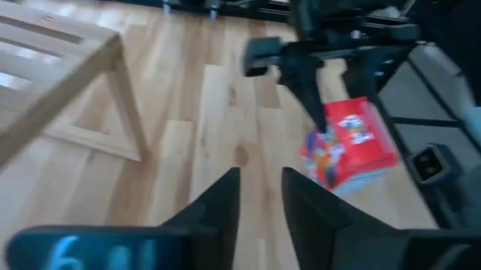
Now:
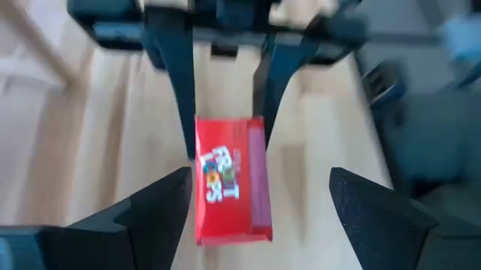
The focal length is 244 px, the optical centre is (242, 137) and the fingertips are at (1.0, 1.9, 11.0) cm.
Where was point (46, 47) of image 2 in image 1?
[139, 126]
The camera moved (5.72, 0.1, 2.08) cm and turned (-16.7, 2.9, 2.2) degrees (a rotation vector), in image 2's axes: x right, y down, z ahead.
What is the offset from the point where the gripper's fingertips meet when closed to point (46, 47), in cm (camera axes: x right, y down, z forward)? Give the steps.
In image 1: (139, 126)
Lens distortion: small
Without the rotation = (139, 126) rotated by (16.7, -2.9, -2.2) degrees = (116, 55)
Shift in x = 116 - 46 = 70 px
Pixels from centre = 116 - 242 = -126 px
Depth = (focal length * move right - pixels from centre * move ahead) / shift = (244 * 5.72 - (-126) * 2.08) / 70 = (1395.68 - (-262.08)) / 70 = 1657.76 / 70 = 23.7 cm
Right of the camera ≈ -19.3 cm
Down from the camera ≈ -8.9 cm
Offset = (right, down, depth) - fingertips = (-19.3, -8.9, 23.7) - (1.0, 1.9, 11.0) = (-20.3, -10.8, 12.7) cm
Would closing now pinch that exact spot? no
